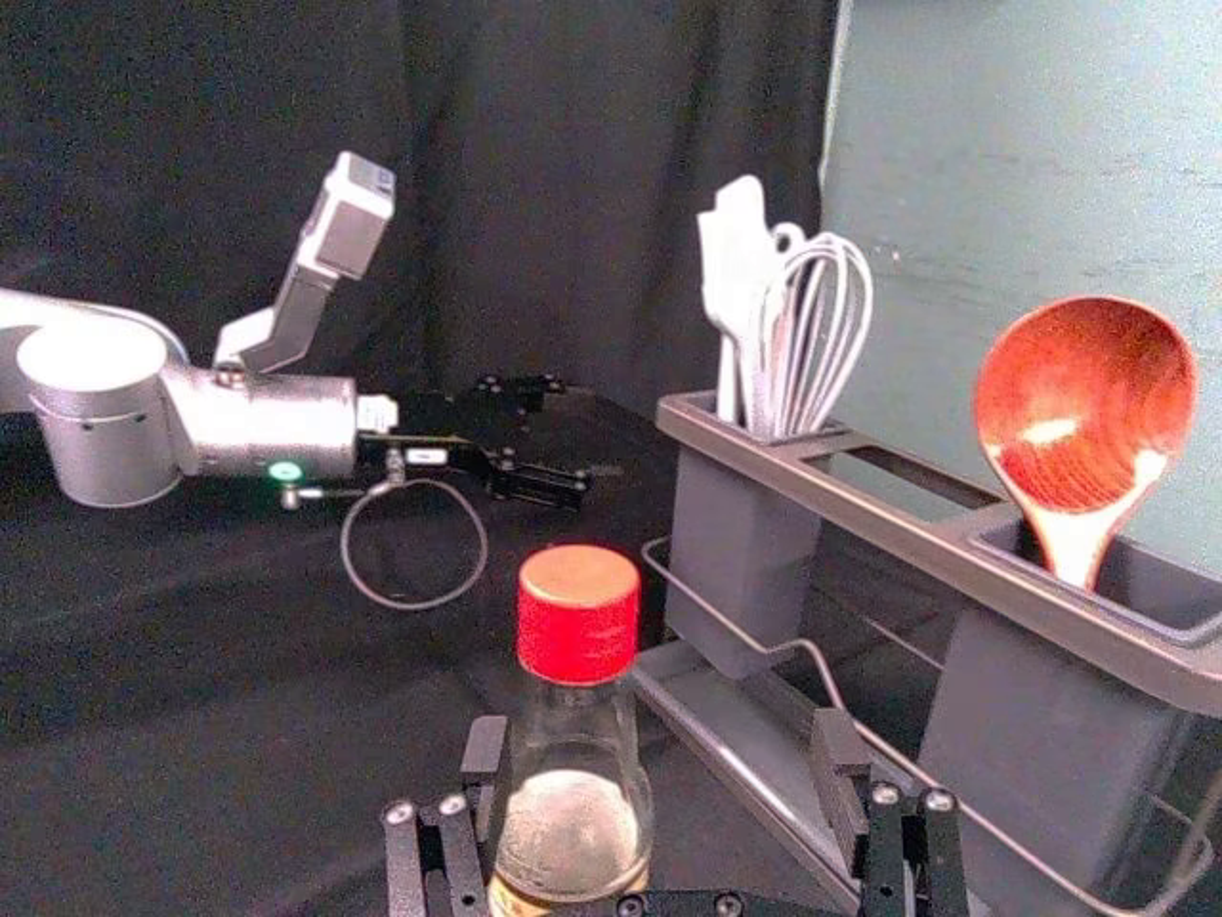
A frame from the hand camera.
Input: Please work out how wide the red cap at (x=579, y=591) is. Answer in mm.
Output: 28 millimetres, roughly.
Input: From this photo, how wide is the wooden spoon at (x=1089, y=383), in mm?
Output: Somewhere near 62 millimetres.
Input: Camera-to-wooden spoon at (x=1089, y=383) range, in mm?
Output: It's about 243 millimetres away.
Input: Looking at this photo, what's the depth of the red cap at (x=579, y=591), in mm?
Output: I'd estimate 176 millimetres.
